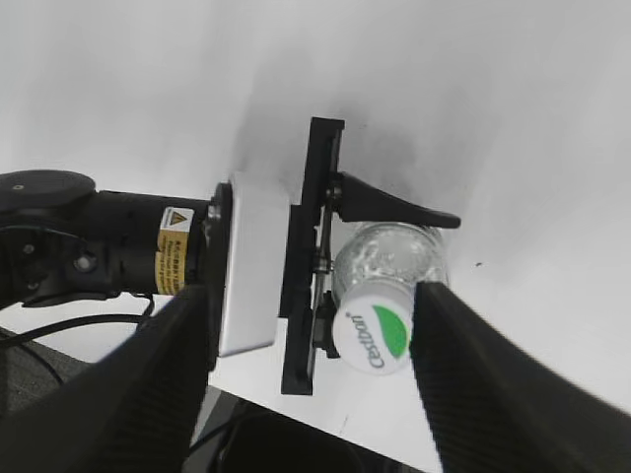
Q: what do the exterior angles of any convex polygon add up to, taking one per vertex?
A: They always add up to 360 degrees.
Q: So how far away from us is the cap near 375,338 in this picture?
A: 0.176 m.
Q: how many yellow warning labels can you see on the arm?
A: One
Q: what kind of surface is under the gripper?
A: Plain white, smooth surface
Q: I'd like the distance from the camera to the spot at 507,31.
A: 0.313 m.
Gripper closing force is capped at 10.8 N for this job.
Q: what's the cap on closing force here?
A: 10.8 N
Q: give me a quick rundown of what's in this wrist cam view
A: A black robot arm with a white-and-black gripper comes in from the left, with dark cables alongside it. A clear plastic bottle with a white cap sits beside the gripper's fingers. The background is mostly a plain white surface, with a dark area at the bottom.
Q: Please compare the spot at 502,328 and the bottle near 388,259 and say which is nearer to the camera.
A: The bottle near 388,259.
